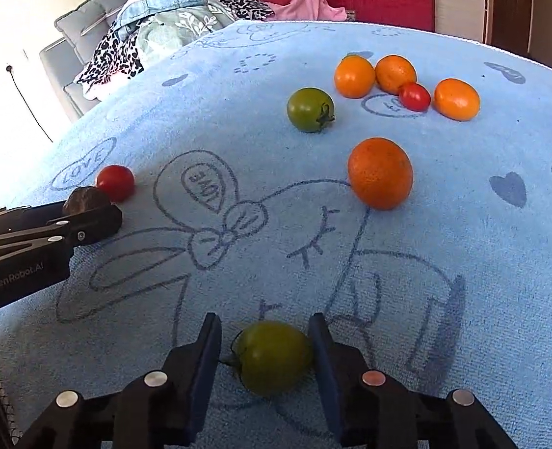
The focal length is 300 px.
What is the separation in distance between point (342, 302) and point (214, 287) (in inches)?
2.50

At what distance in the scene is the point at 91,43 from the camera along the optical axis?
1223 mm

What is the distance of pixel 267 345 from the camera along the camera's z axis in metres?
0.102

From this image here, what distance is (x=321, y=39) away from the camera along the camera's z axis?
1.234ft

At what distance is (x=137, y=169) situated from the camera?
223mm

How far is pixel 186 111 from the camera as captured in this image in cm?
27.5

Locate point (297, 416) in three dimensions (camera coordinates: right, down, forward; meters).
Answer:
(0.009, 0.076, 0.103)

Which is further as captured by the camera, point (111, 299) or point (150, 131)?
point (150, 131)

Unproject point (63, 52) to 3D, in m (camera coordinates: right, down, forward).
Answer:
(-1.157, -0.996, 1.167)

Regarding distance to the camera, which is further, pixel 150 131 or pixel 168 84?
pixel 168 84

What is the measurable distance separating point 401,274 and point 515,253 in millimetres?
74

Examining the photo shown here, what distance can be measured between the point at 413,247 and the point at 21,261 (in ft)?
0.596

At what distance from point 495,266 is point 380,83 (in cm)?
19.3

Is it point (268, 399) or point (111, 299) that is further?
point (111, 299)

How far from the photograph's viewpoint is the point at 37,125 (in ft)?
4.117

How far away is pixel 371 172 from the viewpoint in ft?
0.474

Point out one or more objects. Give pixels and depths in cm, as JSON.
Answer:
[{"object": "green tomato", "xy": [273, 357], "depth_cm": 9.9}, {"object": "large orange", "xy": [379, 173], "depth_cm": 14.3}]

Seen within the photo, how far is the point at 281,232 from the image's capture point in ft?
0.538
